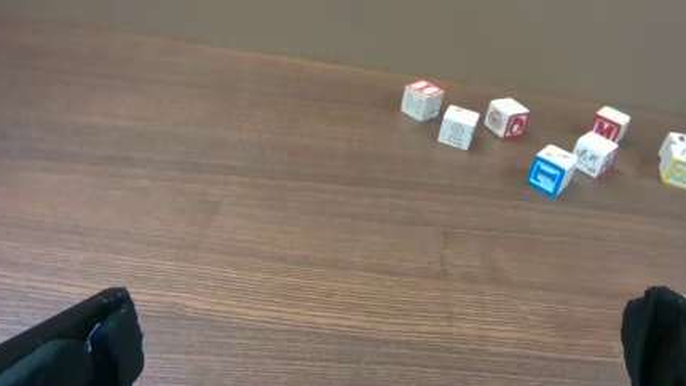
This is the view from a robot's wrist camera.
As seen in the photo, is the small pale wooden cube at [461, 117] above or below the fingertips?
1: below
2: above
2: above
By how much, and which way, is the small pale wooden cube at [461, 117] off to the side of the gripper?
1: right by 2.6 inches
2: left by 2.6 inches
1: right by 2.6 inches
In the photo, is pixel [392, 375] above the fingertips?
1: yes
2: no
2: no
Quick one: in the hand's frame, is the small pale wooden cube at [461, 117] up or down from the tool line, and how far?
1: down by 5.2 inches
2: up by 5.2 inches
1: down by 5.2 inches
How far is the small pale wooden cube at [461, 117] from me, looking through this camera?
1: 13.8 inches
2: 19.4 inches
2: 19.4 inches
